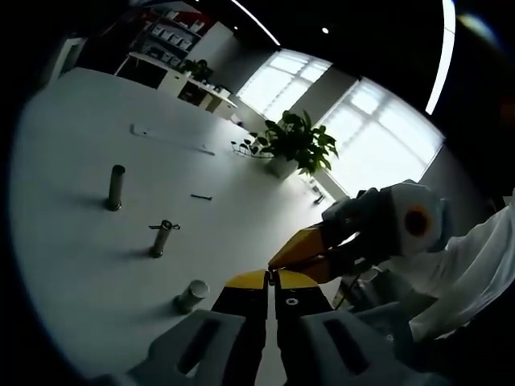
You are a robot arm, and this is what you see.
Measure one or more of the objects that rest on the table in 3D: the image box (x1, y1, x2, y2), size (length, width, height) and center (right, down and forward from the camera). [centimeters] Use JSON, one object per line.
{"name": "metal cylinder", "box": [150, 220, 172, 258], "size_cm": [1.5, 0.9, 6.4], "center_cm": [-11.8, 5.8, 17.7]}

